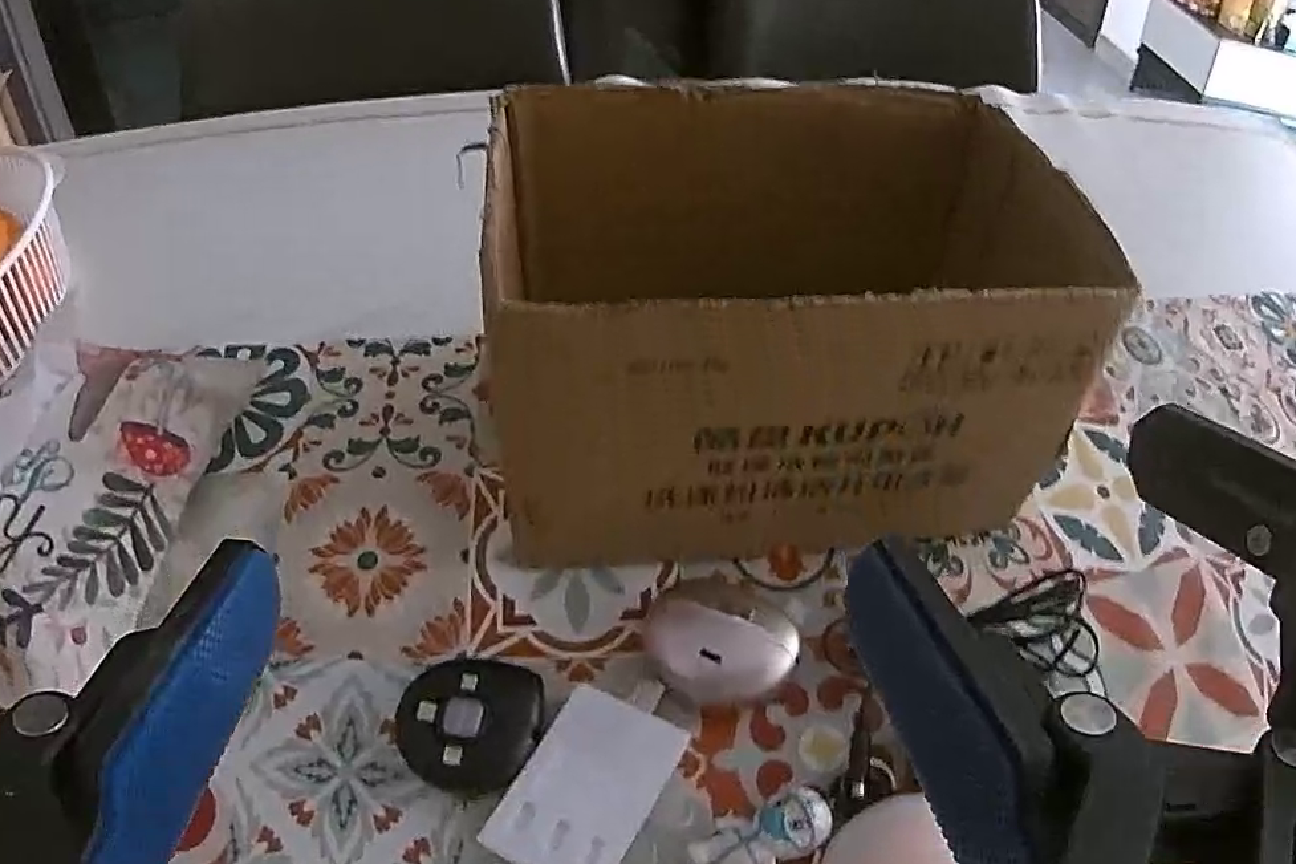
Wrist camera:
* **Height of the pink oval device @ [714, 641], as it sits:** 3.1 cm
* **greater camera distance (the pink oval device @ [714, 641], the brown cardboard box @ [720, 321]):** the pink oval device
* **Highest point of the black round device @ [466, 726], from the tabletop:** 2.8 cm
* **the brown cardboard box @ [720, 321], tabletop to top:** 15.5 cm
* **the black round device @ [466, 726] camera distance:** 26.9 cm
